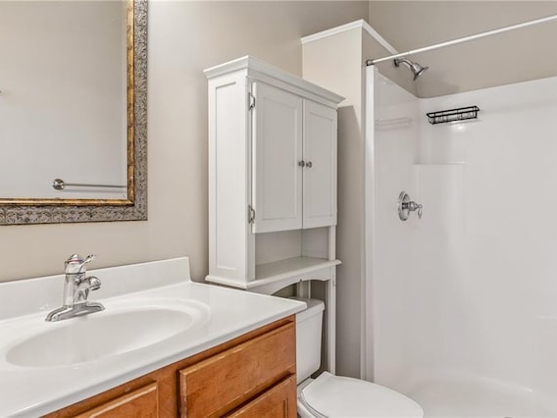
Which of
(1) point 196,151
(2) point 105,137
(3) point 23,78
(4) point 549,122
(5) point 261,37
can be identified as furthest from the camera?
(4) point 549,122

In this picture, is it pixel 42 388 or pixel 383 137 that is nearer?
pixel 42 388

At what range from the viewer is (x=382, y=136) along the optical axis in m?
2.14

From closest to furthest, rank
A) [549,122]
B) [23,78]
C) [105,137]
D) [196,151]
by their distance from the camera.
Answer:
[23,78], [105,137], [196,151], [549,122]

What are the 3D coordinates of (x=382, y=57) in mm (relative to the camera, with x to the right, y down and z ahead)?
(574, -835, 2227)

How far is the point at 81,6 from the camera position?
1210 millimetres

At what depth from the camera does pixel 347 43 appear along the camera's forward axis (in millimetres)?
2028

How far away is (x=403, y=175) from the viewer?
241 cm

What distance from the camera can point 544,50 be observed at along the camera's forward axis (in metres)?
2.34

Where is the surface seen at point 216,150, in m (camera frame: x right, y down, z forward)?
(-0.24, -0.23, 1.54)

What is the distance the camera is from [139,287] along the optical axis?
1308mm

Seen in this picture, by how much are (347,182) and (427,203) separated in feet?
2.72

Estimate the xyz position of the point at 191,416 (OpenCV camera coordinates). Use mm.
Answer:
(-182, 435, 834)

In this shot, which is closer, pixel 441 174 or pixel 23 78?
pixel 23 78

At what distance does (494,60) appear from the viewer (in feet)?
8.17

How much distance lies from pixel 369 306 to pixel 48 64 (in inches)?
66.6

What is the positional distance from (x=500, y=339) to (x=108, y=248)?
2.30 metres

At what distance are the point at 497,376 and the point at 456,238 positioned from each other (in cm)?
84

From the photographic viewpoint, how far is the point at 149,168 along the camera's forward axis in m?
1.38

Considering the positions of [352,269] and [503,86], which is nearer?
[352,269]

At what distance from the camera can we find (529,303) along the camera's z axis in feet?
7.72

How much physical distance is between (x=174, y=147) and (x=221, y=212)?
0.30 metres

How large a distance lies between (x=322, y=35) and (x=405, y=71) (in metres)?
0.71
